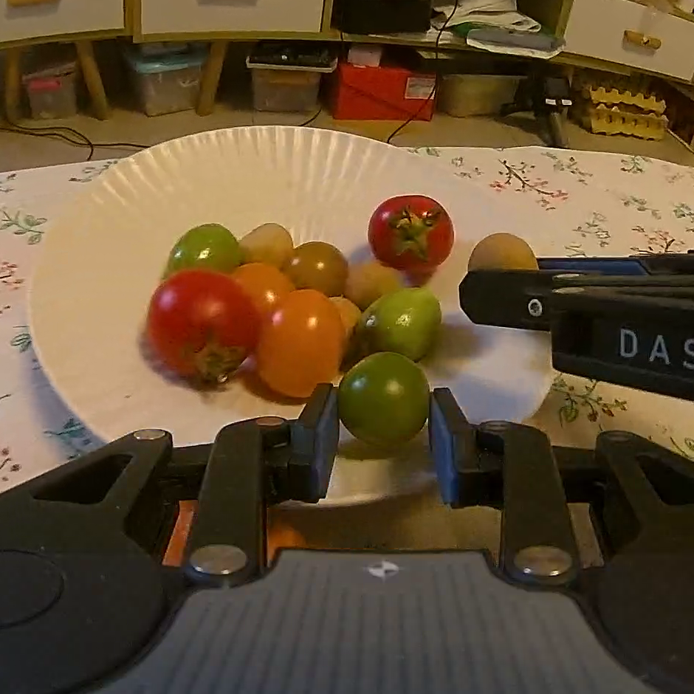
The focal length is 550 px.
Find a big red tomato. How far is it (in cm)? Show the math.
Position in the image: (413, 236)
Edges: (368, 234), (453, 234)
Apparent size = 453 - 368 = 85 px
Actual size ~ 3.6 cm
Depth = focal length * actual size / apparent size = 550 * 3.6 / 85 = 23.3 cm
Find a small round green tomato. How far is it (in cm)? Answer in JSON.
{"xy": [207, 246], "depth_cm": 21.6}
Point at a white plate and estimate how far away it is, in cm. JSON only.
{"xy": [306, 179], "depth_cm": 28.1}
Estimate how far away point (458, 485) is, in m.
0.10
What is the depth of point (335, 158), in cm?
28.7
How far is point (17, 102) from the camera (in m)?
0.96
